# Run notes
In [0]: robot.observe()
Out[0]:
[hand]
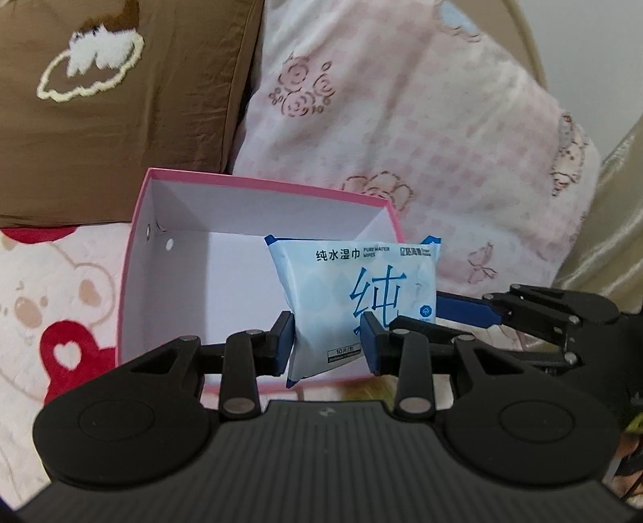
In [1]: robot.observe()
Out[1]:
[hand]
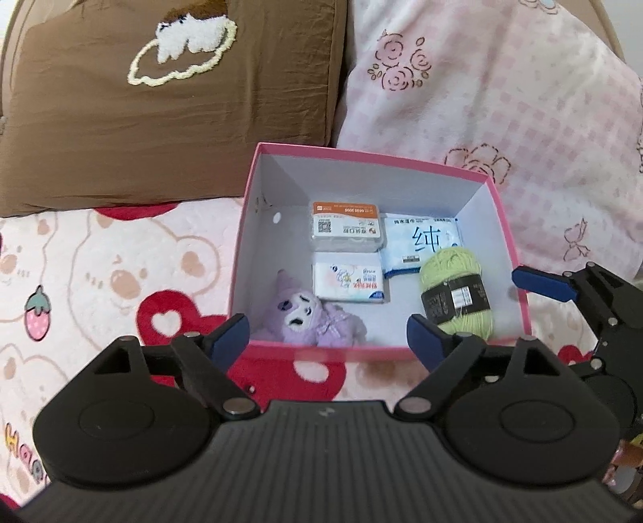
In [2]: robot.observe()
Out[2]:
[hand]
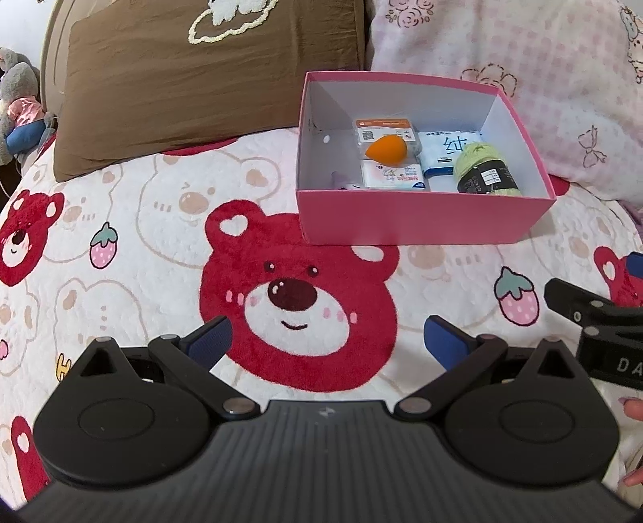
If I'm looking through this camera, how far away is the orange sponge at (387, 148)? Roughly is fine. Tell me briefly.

Estimated at 355 mm.

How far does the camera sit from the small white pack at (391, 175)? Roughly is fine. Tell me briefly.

Looks like 366 mm.

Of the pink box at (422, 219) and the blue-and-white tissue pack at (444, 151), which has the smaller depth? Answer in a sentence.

The pink box is the nearer one.

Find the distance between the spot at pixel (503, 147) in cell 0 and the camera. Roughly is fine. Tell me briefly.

335 mm from the camera.

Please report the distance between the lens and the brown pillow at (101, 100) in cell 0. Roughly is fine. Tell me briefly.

Roughly 217 mm from the viewpoint.

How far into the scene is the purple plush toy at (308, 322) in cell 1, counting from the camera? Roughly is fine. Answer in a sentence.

I'd say 280 mm.

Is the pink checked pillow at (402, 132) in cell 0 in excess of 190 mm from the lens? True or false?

true

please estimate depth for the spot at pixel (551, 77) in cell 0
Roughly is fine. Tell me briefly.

About 331 mm.

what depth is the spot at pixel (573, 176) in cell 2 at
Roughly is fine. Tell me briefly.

Somewhere near 368 mm.

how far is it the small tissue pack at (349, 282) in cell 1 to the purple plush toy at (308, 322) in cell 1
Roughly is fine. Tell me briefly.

71 mm

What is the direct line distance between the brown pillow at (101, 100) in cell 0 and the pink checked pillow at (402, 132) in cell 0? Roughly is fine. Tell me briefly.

Estimated: 341 mm.

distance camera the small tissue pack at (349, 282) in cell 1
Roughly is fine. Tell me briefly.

327 mm, roughly.

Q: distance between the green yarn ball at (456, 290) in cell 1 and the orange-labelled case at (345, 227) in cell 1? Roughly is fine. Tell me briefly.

Just about 142 mm.

